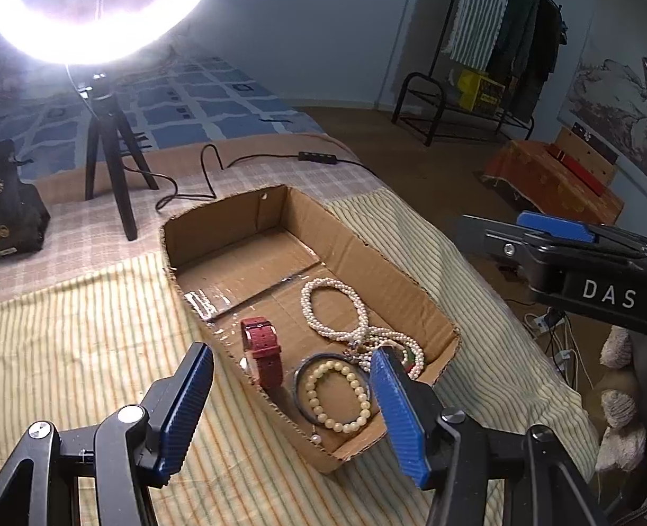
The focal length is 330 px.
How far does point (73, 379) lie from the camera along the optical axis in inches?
8.27

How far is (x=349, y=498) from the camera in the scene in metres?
0.21

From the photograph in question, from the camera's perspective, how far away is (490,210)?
1.39m

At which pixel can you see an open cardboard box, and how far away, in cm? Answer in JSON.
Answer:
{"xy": [394, 273], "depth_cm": 31.4}

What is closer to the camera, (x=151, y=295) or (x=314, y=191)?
(x=151, y=295)

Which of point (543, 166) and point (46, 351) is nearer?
point (46, 351)

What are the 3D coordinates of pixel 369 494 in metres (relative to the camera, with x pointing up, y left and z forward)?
(-0.184, -0.042, 0.212)

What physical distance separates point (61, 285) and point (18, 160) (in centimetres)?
44.9

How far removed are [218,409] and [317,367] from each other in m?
0.09

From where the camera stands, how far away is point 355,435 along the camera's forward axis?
239 mm

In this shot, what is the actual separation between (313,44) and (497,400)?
186.6 centimetres

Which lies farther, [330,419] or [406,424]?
[330,419]

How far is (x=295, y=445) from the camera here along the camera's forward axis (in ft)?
0.74

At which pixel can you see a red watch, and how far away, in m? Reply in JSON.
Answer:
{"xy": [263, 352], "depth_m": 0.222}

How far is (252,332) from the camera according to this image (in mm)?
230

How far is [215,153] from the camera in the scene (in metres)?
0.52

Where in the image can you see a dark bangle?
(300,373)

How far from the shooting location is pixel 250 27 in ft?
4.27

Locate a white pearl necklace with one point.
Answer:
[333,283]

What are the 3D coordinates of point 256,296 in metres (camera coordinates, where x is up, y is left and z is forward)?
(-0.034, 0.066, 0.319)

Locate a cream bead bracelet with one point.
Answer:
(341,429)

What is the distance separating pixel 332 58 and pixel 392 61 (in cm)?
46.4
